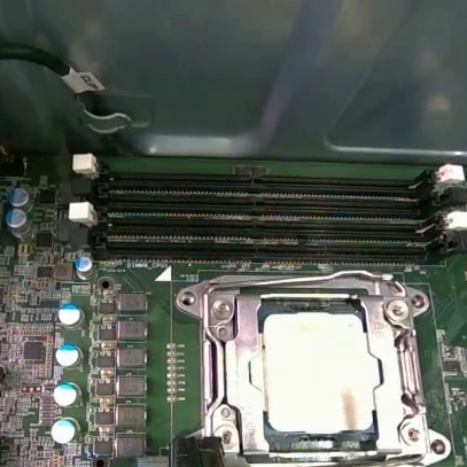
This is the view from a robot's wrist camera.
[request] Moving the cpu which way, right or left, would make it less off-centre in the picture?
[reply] Left.
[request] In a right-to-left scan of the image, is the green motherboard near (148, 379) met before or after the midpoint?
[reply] After.
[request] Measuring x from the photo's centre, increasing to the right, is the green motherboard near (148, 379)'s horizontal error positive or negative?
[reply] Negative.
